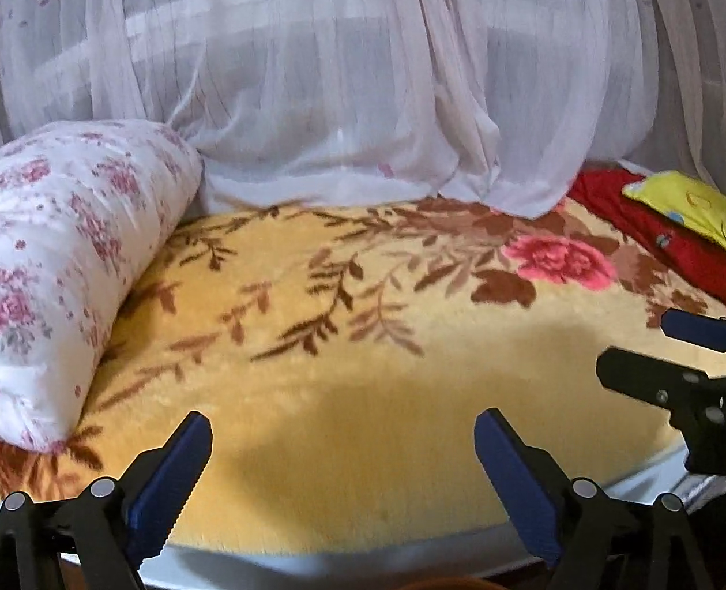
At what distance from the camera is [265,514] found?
0.645ft

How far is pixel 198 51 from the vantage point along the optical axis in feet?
1.731

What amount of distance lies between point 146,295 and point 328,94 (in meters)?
0.493

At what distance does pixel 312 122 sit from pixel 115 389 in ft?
1.943

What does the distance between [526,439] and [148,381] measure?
1.108 feet

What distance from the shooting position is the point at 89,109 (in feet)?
1.744

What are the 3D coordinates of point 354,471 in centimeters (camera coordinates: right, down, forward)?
(-0.4, 11.8, 21.7)

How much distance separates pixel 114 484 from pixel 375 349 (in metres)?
0.285

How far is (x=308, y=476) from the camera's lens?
0.704 ft

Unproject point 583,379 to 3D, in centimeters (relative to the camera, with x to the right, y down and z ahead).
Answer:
(19.6, 7.1, 26.3)

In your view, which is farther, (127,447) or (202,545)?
(127,447)

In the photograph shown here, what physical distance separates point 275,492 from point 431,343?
205mm

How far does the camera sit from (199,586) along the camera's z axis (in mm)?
379

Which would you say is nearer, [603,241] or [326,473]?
[326,473]

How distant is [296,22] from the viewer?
20.52 inches

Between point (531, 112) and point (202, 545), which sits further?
point (531, 112)

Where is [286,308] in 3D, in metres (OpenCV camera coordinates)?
(-0.091, 0.015, 0.416)

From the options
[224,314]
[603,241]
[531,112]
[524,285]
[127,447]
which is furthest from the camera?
[531,112]

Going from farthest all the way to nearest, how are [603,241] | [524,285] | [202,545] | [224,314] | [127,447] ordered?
[603,241]
[524,285]
[224,314]
[127,447]
[202,545]

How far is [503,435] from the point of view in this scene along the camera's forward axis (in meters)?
0.093

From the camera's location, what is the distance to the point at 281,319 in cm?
39.9

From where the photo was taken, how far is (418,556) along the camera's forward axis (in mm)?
325

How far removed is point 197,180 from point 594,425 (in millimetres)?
789
